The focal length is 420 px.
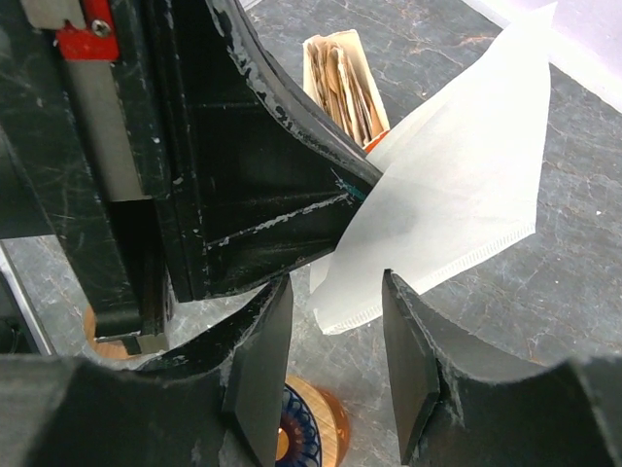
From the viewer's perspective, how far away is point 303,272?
1.592ft

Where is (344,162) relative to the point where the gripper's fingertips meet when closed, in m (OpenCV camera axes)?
(0.000, -0.038, -0.029)

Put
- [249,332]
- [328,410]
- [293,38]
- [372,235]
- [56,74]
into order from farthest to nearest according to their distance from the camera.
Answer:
[293,38] → [328,410] → [372,235] → [249,332] → [56,74]

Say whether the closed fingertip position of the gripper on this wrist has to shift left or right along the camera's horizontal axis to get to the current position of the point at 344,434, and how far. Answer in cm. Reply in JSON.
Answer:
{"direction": "right", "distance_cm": 2.4}

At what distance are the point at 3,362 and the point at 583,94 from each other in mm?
619

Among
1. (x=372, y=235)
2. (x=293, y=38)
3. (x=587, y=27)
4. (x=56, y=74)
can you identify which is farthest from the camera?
(x=293, y=38)

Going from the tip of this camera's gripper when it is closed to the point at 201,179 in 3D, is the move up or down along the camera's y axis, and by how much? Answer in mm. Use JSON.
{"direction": "up", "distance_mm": 31}

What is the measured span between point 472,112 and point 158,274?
0.337ft

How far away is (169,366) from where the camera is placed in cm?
7.2

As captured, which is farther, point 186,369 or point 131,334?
point 131,334

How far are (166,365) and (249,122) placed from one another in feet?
0.192

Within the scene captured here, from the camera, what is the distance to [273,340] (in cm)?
10.3

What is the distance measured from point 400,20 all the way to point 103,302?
613mm

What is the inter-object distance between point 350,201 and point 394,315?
42 millimetres

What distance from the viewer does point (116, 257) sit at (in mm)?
93

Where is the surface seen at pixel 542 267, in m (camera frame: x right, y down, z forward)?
(0.252, 0.036, 0.437)

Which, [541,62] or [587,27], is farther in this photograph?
[587,27]

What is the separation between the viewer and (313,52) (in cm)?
43.3

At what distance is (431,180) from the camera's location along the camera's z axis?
13.8cm

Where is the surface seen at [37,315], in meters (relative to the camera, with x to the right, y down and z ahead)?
(-0.331, 0.100, 0.531)

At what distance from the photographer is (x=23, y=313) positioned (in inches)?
20.95

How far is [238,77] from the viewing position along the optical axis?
91 mm

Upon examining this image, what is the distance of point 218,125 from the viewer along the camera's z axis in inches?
3.95

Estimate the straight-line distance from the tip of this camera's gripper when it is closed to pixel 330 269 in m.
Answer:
0.008

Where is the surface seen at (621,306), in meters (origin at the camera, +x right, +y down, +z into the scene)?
(0.320, 0.076, 0.408)

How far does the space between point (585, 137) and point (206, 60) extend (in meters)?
0.532

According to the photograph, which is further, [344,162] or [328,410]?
[328,410]
